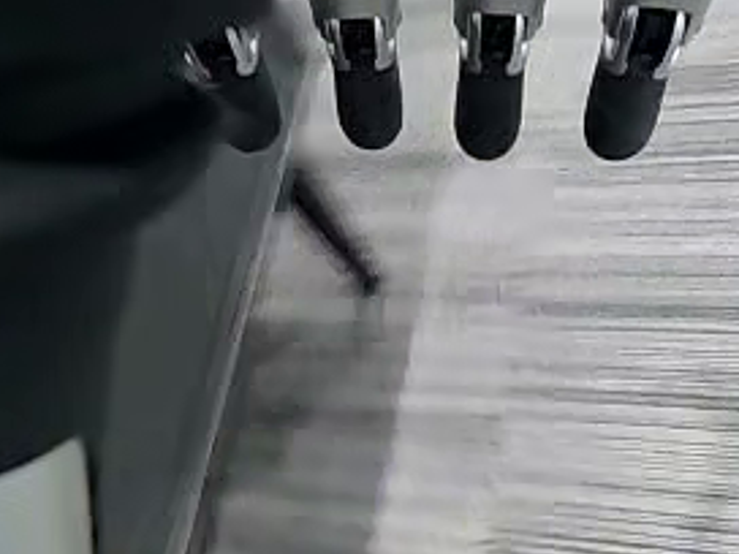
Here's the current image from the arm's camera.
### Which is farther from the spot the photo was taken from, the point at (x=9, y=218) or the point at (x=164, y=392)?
the point at (x=164, y=392)

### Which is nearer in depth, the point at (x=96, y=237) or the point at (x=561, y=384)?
the point at (x=96, y=237)

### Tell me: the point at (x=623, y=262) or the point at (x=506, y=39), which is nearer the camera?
the point at (x=506, y=39)

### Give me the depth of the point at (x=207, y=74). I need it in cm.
14.6cm

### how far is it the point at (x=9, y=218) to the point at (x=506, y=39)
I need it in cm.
11.9cm

